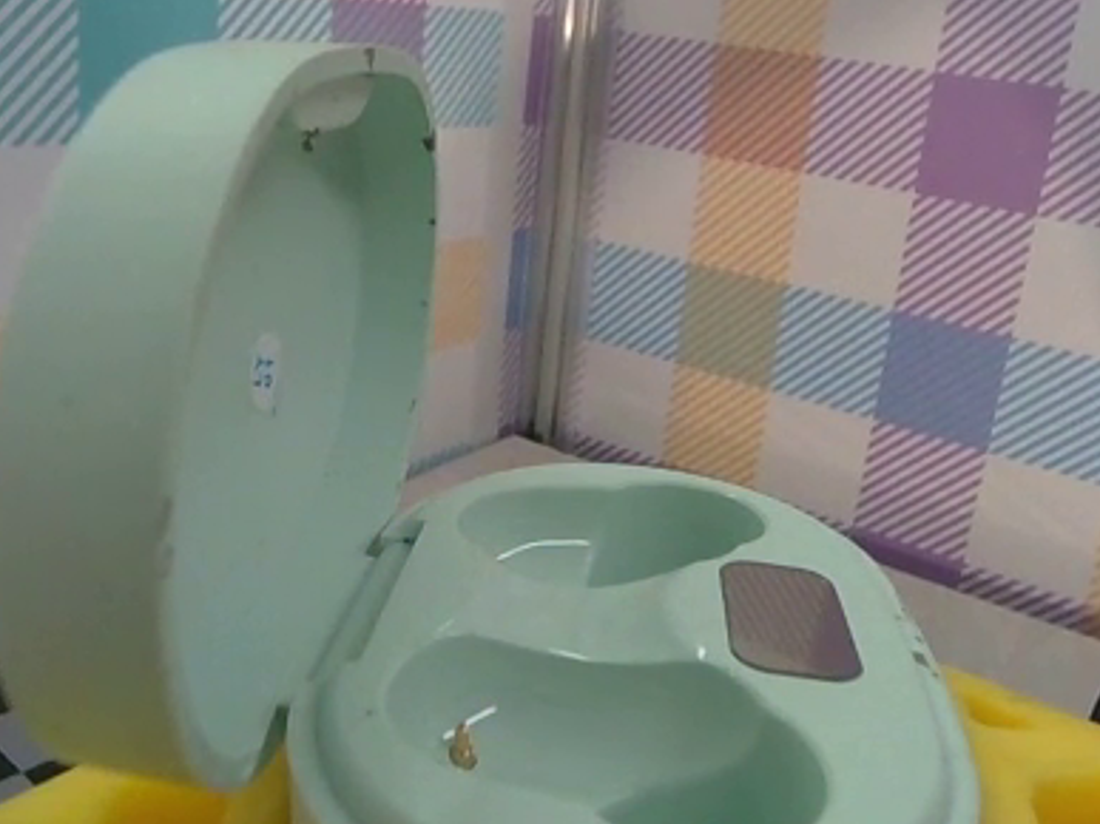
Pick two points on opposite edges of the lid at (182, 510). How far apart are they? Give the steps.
Real size: about 4.2 cm
Endpoints: (136, 772), (266, 44)
Apparent size = sqrt((266 - 136)^2 + (772 - 44)^2) = 740 px
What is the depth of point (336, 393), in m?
0.097
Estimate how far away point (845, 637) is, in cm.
7.7
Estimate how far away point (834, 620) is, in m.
0.079
